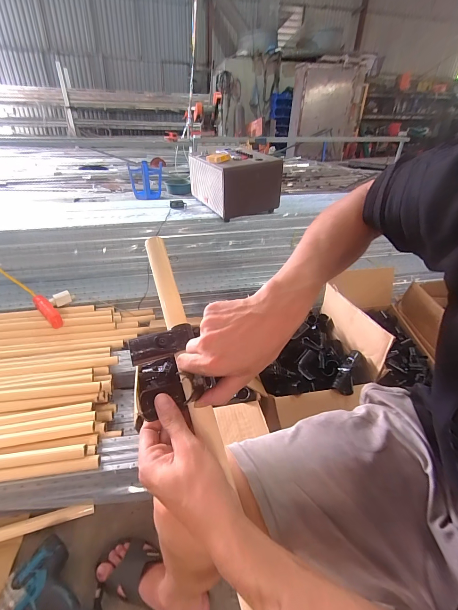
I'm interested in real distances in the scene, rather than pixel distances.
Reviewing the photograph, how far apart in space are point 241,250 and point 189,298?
34.3cm

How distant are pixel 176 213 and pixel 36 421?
890 mm

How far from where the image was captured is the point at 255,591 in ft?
0.73

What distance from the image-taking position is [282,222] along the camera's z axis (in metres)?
1.30

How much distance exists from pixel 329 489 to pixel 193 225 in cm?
103.7

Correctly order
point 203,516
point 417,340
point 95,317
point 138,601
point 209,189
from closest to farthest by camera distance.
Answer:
point 203,516, point 138,601, point 417,340, point 95,317, point 209,189

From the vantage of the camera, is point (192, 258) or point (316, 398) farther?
point (192, 258)

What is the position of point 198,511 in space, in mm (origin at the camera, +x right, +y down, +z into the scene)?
(-27, 169, 245)

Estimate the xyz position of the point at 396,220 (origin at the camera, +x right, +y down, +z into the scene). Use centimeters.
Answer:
(19.3, -10.1, 33.4)

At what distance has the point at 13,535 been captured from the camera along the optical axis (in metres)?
0.67

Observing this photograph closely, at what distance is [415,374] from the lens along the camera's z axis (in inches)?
35.31

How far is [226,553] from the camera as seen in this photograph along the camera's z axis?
231mm

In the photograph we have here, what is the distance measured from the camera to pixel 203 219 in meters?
1.19

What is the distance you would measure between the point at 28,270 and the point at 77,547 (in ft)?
3.10

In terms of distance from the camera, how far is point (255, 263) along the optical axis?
135.8cm

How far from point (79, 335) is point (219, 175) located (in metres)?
0.82

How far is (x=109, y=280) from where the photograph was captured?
119.3cm

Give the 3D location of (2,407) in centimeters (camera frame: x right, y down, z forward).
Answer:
(-60.4, 26.6, 73.9)

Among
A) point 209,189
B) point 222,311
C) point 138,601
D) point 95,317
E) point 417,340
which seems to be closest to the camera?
point 222,311

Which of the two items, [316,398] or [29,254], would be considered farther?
[29,254]

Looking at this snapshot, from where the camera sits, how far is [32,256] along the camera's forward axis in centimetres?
108.4

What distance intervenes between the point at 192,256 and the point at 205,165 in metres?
0.40
